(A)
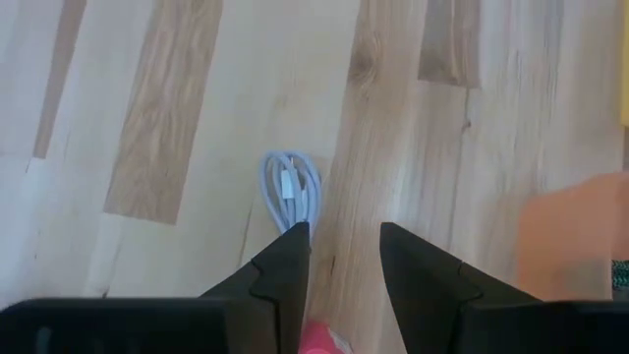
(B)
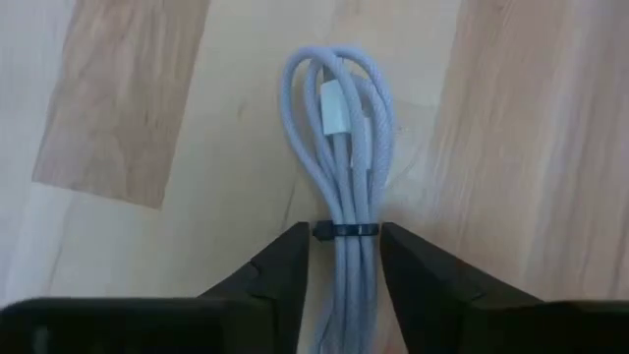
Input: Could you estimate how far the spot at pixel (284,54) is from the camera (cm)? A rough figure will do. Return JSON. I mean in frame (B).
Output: {"estimate_cm": 11}
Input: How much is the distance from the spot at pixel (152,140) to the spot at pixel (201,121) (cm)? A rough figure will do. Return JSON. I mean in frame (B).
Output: {"estimate_cm": 2}
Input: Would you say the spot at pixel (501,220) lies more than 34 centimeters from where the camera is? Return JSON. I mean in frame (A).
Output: {"estimate": false}
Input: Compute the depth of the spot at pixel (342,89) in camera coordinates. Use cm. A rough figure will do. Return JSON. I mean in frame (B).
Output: {"estimate_cm": 10}
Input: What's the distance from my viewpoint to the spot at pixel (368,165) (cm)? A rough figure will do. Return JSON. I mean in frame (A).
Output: {"estimate_cm": 20}
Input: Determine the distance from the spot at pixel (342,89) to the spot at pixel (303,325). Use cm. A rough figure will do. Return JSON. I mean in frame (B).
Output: {"estimate_cm": 8}
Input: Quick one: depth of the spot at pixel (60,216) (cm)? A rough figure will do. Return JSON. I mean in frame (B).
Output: {"estimate_cm": 11}
